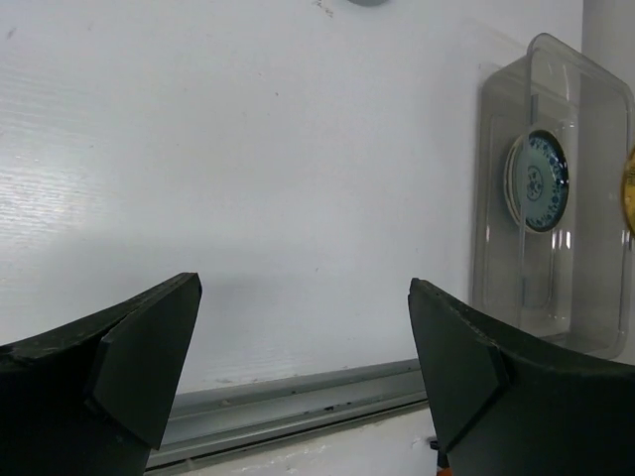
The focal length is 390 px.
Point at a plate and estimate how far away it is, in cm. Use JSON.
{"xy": [546, 178], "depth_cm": 58.6}
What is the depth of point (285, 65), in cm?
38.0
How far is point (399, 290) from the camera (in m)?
0.466
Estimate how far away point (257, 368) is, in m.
0.371
